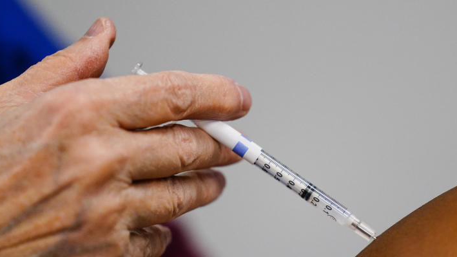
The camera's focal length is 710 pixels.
**Camera distance of the syringe? Answer in a sentence.**
The camera is 11.0 in from the syringe.

